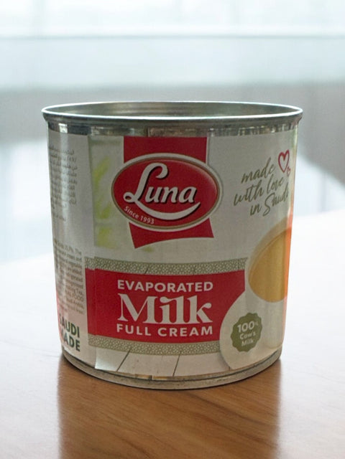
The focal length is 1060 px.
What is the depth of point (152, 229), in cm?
25.7
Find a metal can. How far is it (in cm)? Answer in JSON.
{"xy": [172, 237], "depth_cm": 25.8}
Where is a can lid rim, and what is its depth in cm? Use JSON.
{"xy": [171, 112], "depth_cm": 32.0}
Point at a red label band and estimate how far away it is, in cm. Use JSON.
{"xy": [160, 305], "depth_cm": 26.4}
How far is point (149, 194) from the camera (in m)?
0.255
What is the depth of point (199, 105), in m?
0.321
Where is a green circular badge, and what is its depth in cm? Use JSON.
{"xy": [246, 332], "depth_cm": 27.1}
